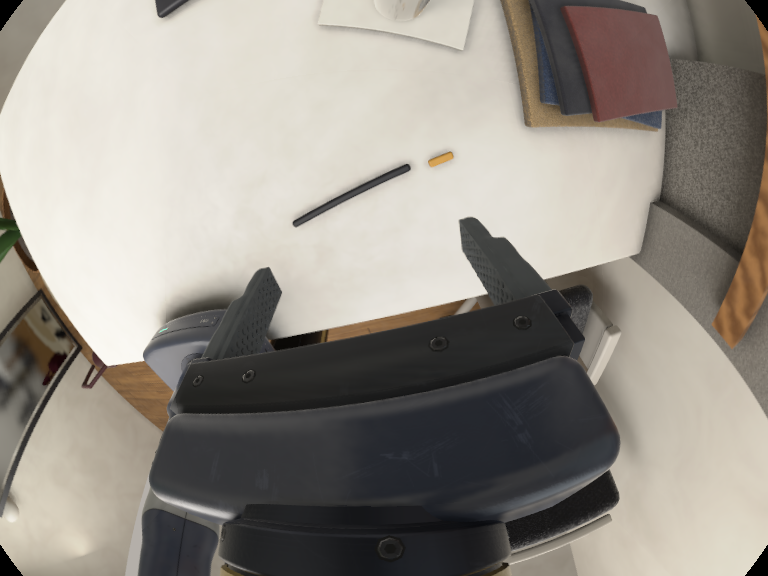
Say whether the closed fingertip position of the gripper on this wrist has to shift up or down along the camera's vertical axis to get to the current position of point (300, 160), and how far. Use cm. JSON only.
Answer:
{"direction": "up", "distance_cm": 14.9}

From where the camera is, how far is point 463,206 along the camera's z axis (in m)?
0.374

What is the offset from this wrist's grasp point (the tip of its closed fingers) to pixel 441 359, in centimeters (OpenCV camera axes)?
(2.4, 3.3, -9.7)

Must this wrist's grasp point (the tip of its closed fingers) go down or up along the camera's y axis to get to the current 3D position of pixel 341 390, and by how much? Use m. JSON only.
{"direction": "down", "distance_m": 0.040}

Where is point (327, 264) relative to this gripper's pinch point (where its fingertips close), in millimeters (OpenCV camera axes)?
(-75, -19, 263)

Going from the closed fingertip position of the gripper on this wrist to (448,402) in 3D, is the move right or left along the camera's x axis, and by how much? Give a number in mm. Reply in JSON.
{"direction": "right", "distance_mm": 23}

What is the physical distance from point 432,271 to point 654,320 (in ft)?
2.608

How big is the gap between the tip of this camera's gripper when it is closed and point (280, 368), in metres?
0.097

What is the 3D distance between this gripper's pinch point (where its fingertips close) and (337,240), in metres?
0.253

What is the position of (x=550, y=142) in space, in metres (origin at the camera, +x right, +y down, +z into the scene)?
(0.242, -0.212, 0.316)

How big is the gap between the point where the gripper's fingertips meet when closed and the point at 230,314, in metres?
0.078

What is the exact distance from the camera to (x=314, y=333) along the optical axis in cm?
77.8

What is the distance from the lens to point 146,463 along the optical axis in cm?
199.8

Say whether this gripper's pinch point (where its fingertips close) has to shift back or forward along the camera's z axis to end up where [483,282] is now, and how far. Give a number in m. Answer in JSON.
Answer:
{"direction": "back", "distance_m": 0.033}

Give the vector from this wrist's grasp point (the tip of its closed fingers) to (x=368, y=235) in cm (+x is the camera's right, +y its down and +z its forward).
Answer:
(-1.1, -5.8, 24.0)

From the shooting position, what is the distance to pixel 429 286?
451 millimetres

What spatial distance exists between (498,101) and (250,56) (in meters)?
0.326

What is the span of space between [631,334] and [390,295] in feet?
2.986

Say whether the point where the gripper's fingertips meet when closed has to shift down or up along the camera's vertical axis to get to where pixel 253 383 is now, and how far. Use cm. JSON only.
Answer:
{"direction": "down", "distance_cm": 4.2}

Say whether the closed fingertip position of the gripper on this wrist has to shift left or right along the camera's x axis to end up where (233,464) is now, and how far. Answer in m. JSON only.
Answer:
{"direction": "left", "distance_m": 0.020}
